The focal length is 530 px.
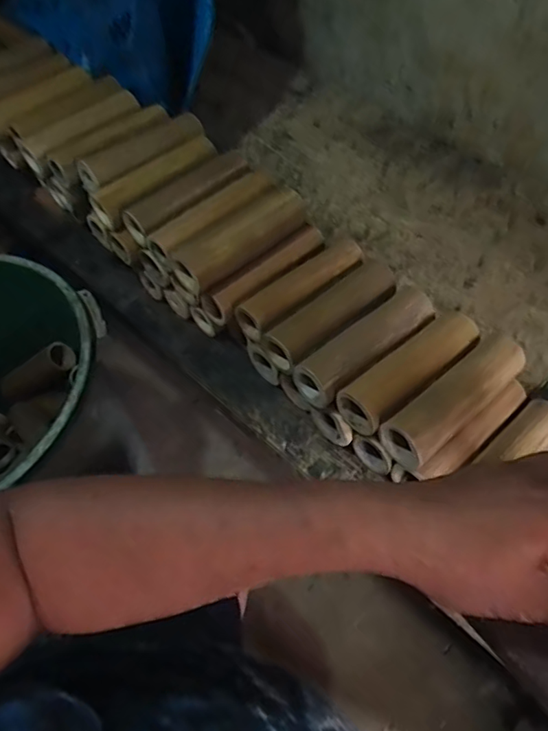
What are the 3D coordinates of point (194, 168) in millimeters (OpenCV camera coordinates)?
(-105, -261, 698)

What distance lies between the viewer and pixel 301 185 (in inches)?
35.35

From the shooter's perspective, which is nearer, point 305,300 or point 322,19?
point 305,300

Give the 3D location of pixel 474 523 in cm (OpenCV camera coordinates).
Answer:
(9.9, 7.7, 25.9)

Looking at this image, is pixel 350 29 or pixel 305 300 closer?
pixel 305 300

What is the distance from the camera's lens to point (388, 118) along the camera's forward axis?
103.2 centimetres

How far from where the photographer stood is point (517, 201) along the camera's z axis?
88.4 cm

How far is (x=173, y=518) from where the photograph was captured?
300 mm

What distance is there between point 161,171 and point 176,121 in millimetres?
104

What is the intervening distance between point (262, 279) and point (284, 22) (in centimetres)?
92.4

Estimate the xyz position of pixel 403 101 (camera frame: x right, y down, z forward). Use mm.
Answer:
(250, -509, 1007)

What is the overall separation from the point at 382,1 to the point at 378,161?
29.0cm

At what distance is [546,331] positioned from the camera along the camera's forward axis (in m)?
0.719

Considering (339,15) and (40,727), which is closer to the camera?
(40,727)

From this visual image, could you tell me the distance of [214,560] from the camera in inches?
11.56

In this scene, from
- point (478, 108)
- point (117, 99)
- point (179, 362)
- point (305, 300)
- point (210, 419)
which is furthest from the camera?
point (210, 419)

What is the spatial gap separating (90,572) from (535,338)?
63.4 cm

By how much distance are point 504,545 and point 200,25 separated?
0.868 meters

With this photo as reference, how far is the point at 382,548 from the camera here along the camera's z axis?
0.891 ft

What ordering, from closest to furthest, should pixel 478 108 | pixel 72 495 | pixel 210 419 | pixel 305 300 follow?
1. pixel 72 495
2. pixel 305 300
3. pixel 478 108
4. pixel 210 419

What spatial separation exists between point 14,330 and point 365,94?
833mm

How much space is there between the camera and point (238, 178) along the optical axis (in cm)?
69.1

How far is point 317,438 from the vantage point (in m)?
0.625
